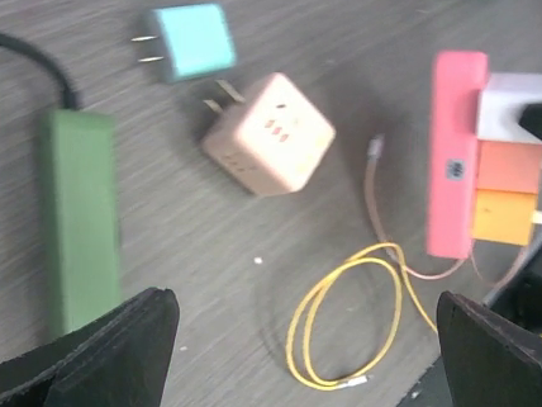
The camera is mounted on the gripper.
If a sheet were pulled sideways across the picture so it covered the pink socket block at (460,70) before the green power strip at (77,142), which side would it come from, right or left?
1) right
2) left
1) right
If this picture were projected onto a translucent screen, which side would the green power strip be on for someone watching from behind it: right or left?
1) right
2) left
1) right
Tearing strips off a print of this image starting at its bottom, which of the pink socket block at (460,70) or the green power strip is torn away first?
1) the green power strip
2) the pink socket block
1) the green power strip
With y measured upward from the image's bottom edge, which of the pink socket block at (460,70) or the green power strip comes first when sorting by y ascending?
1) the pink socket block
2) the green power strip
2) the green power strip
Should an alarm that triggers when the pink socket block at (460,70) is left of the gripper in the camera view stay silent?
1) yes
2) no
1) yes
